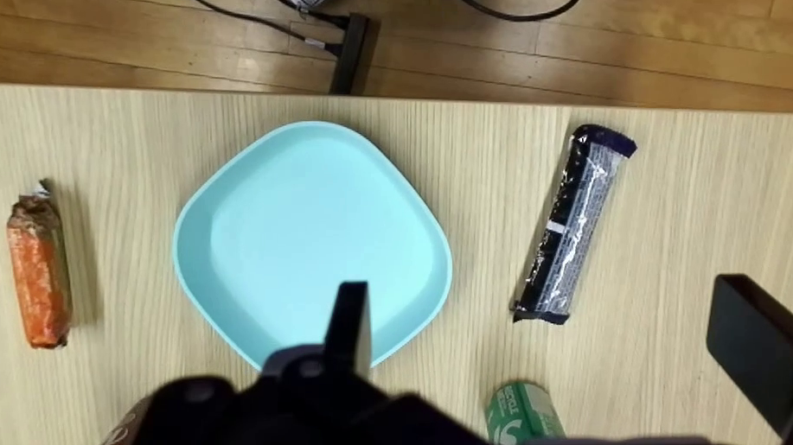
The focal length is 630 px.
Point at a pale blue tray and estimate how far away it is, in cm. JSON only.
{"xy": [306, 219], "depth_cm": 48.9}
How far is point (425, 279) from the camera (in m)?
0.50
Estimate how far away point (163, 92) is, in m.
0.47
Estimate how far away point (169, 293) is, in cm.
50.7
